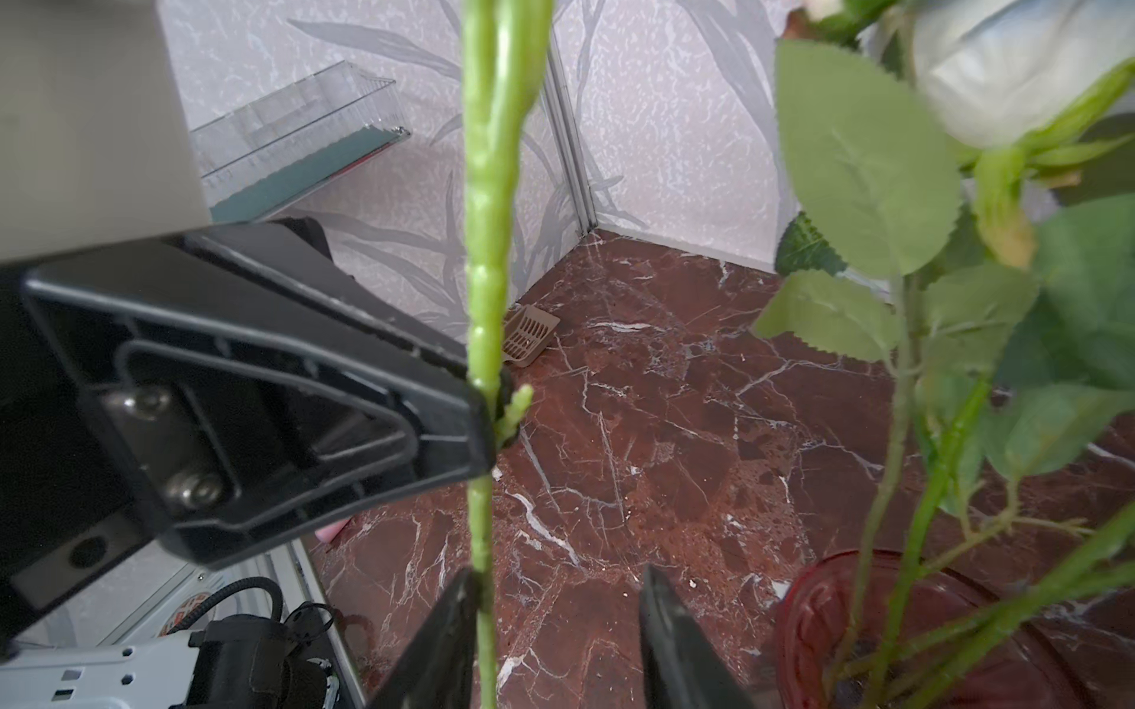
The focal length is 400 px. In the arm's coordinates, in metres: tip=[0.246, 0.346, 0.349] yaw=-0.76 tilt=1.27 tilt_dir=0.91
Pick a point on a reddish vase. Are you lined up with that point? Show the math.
Reddish vase: pixel (1022, 677)
Going straight down, the gripper lands: below the image
Error right in the image ≈ 0.145 m
Error up in the image ≈ -0.006 m, ignoring height (the point only appears above the landing spot because of the viewpoint)
Image right, in the arm's axes = (cos(yaw), sin(yaw)) = (cos(-0.76), sin(-0.76)) = (0.725, -0.689)
Image up, in the arm's axes = (-sin(yaw), cos(yaw)) = (0.689, 0.725)
Move = error right · image right + error up · image up = 0.145 · (0.725, -0.689) + (-0.006) · (0.689, 0.725) = (0.101, -0.104) m
Target = tip + move = (0.246, 0.346) + (0.101, -0.104) = (0.347, 0.242) m
Distance to move = √(0.101² + (-0.104)²) = 0.145 m
Lined up (within 0.02 m)? 0.145 ≥ 0.02, so no
